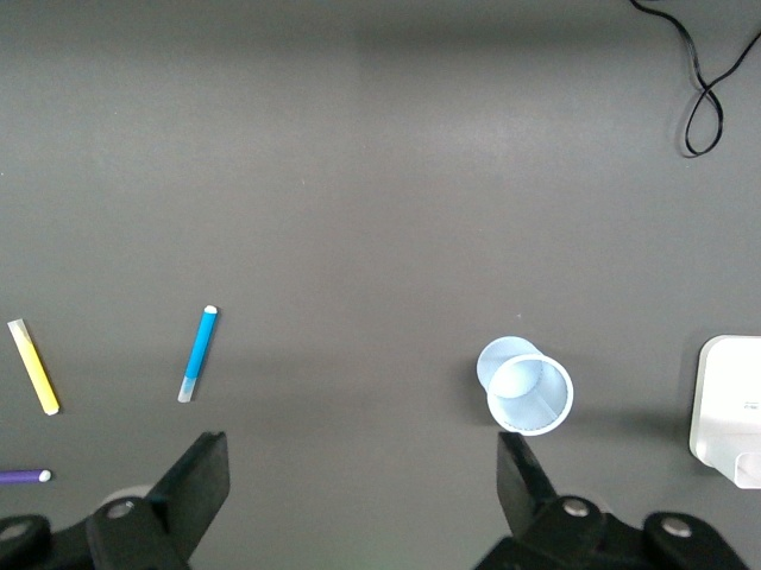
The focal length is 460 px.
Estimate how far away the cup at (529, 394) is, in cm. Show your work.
True span ≈ 12.2 cm
Endpoints: (509, 336), (544, 433)
Apparent span = √((544 - 509)² + (433 - 336)²) = 103 px
Distance from the camera = focal length · true span / apparent span = 460 · 12.2 / 103 = 54.5 cm
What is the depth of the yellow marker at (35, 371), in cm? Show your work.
True span ≈ 13.3 cm
Endpoints: (14, 321), (54, 414)
Apparent span = √((54 - 14)² + (414 - 321)²) = 101 px
Distance from the camera = focal length · true span / apparent span = 460 · 13.3 / 101 = 60.6 cm
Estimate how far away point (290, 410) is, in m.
0.599
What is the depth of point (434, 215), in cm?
55.0
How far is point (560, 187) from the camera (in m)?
0.539
